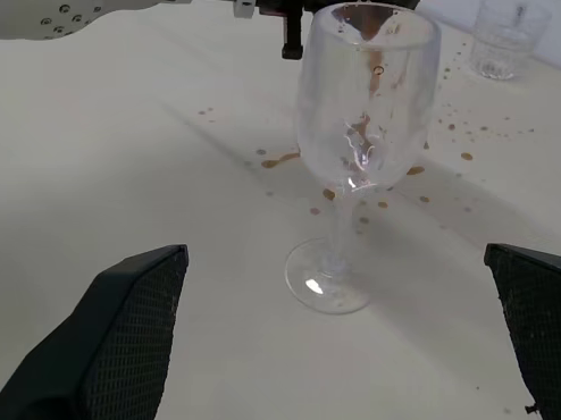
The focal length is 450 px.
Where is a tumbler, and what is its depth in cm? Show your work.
Pixel: (508, 38)
Endpoints: (492, 78), (518, 1)
Apparent span = √((518 − 492)² + (78 − 1)²) = 81 px
Physical span ≈ 10.5 cm
Depth = focal length × physical span ÷ apparent span = 450 × 10.5 ÷ 81 = 58.3 cm
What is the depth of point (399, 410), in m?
0.248
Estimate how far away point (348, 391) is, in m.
0.255
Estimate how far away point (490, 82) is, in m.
0.561
